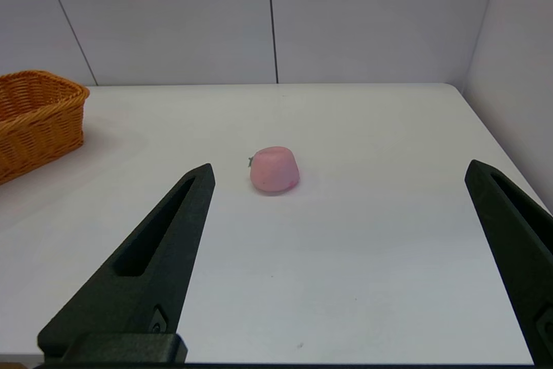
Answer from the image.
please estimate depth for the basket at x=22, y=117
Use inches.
~18.0 inches
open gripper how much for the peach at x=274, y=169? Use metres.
~0.064 metres
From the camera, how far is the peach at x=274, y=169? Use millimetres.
~426 millimetres
